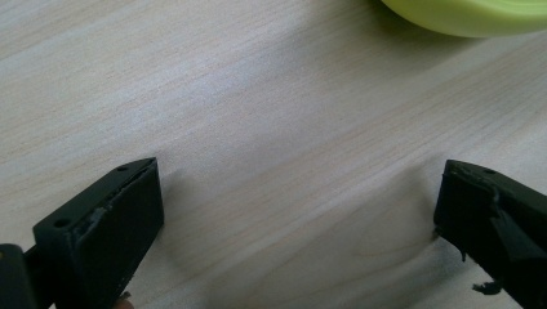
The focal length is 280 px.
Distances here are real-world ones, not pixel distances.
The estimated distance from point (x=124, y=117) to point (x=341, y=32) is three inches.
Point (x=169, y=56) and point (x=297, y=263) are four inches apart.
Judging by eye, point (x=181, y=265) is four inches from the camera.
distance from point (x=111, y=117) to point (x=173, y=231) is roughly two inches
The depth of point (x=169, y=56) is four inches.
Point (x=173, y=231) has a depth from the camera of four inches.
